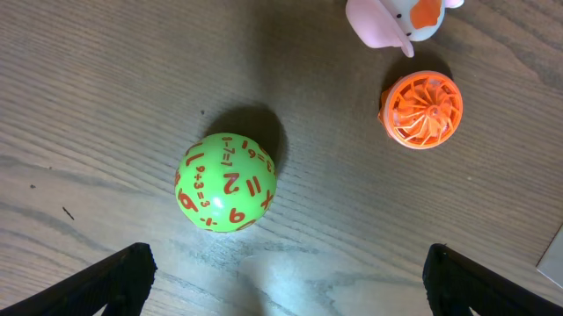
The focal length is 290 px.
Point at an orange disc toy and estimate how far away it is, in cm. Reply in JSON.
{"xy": [420, 112], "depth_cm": 18.6}
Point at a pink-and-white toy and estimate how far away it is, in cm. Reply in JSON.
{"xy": [391, 22], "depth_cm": 16.1}
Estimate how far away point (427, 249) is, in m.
0.239
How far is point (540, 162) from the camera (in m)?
0.219
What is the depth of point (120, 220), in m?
0.239
